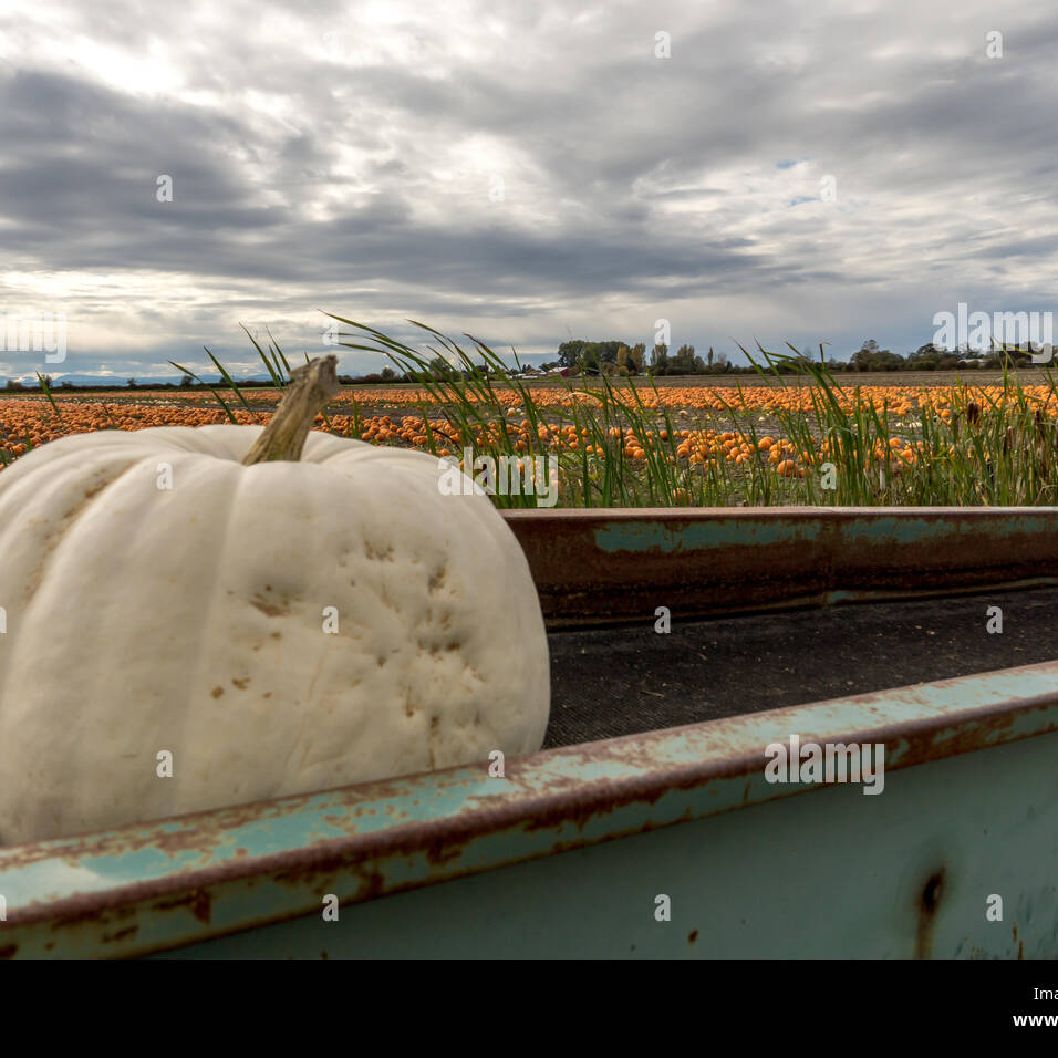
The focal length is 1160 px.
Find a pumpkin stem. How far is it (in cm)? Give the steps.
Pixel: (297, 412)
Edges: (251, 465), (334, 355)
Apparent span = sqrt((334 - 251)**2 + (465 - 355)**2) = 138 px
Real span ~ 8.0 cm
Distance from the camera = focal length * real span / apparent span = 1160 * 8.0 / 138 = 67.2 cm
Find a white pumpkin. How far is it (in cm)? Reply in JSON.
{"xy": [205, 632], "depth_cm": 55.1}
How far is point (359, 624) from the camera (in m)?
0.566
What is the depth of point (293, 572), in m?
0.564
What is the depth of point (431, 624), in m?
0.592
